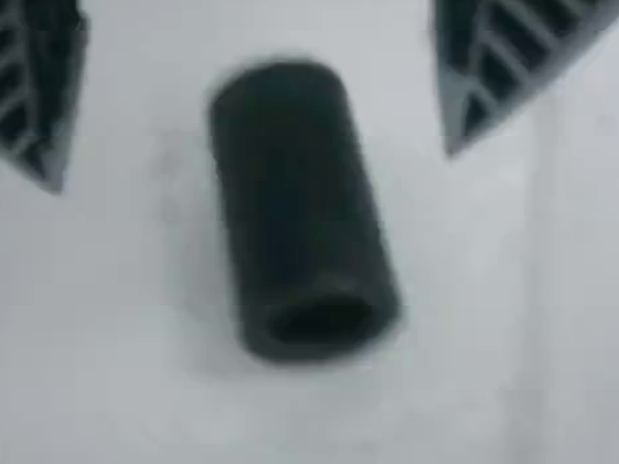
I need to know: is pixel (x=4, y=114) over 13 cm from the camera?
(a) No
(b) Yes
a
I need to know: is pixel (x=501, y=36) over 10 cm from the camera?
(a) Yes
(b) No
b
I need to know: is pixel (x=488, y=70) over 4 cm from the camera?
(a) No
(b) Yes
b
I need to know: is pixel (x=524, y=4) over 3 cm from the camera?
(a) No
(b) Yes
b
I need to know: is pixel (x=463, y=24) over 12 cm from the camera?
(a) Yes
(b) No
b
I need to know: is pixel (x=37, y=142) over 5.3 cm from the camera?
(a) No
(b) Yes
b
